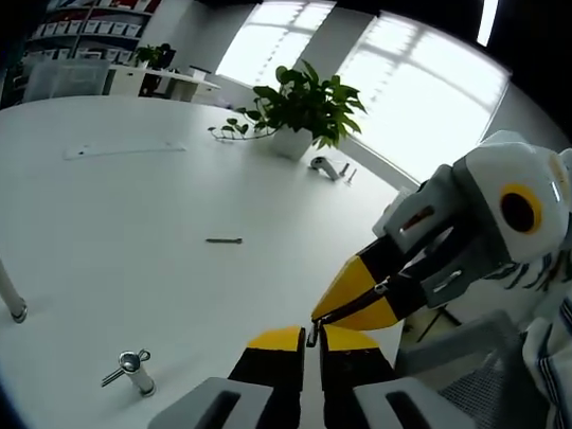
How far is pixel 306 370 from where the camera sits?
0.18 meters

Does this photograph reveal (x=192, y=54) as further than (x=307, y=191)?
Yes

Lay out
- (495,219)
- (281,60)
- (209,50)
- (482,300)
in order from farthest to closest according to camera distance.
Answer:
(209,50) → (281,60) → (482,300) → (495,219)

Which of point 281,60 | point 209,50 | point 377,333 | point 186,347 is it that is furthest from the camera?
point 209,50

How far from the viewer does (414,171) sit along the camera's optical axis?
2.00 m

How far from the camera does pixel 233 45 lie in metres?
3.02

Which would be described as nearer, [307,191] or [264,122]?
[307,191]

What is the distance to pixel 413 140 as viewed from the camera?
6.374ft

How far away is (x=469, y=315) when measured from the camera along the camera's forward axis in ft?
5.17

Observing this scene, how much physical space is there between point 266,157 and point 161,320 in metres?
0.60

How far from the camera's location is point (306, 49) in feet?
7.62

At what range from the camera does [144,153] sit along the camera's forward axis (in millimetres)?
383

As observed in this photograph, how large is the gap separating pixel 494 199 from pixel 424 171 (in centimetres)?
231.8

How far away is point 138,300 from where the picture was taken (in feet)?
0.54

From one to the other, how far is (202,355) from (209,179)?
0.33 meters

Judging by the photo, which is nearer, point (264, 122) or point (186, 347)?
point (186, 347)

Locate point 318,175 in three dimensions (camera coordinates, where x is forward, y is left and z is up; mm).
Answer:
(801, -116, 143)

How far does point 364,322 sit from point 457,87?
104.08 inches

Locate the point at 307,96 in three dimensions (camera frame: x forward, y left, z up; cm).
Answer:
(68.7, -6.5, 40.2)

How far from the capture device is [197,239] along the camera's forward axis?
27.0 cm

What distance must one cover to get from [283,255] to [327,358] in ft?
0.83

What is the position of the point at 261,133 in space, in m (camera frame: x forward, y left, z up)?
(0.902, 0.109, 0.340)

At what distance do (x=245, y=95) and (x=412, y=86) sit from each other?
229.5 centimetres
